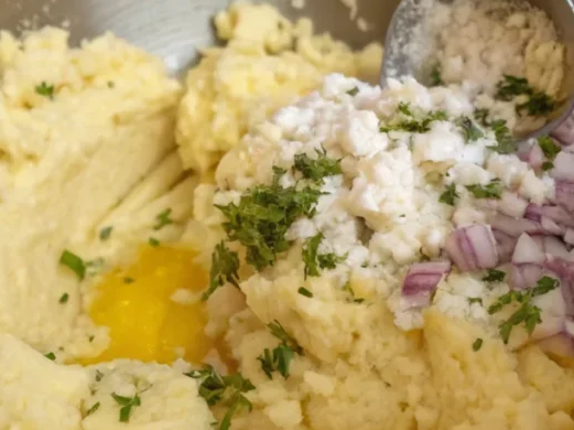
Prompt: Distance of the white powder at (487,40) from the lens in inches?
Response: 13.8 inches.

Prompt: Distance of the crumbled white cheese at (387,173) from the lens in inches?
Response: 12.2 inches.

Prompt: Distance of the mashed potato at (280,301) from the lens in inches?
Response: 11.9 inches.

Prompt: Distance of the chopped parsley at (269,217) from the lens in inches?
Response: 12.3 inches.

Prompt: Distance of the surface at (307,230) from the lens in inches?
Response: 12.3 inches.

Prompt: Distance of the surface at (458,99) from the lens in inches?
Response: 13.3 inches.

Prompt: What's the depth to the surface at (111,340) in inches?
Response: The depth is 13.0 inches.

